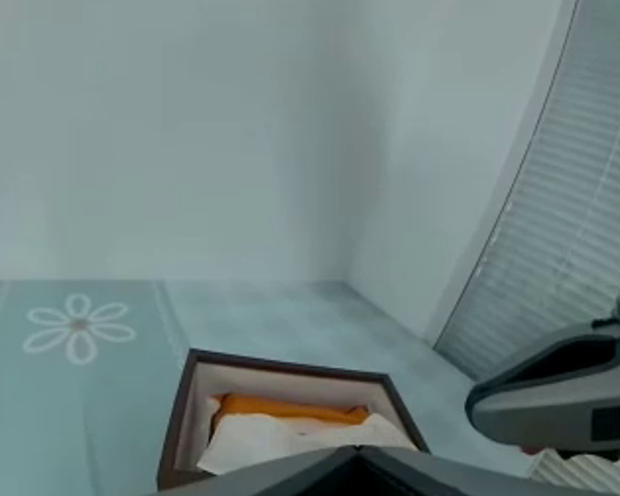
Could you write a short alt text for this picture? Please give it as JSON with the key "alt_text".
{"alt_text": "An open dark-rimmed box holding orange and white cloth-like items, on a pale blue-green surface near a white wall"}

Compare the depth of the spot at 418,479 and the spot at 178,284. Which is farther?
The spot at 178,284 is the farther one.

What's the distance from my viewpoint to the spot at 254,329?
That's 473 millimetres.

Compute the depth of the spot at 187,388 in camera coordinates.
Roughly 201 millimetres.

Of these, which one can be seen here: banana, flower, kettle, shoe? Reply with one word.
Flower

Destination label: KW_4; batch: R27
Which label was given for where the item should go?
KW_4

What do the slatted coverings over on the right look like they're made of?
They look like thin slats of plastic or metal.

What's the camera's distance to the box at 186,422?
Approximately 178 millimetres.

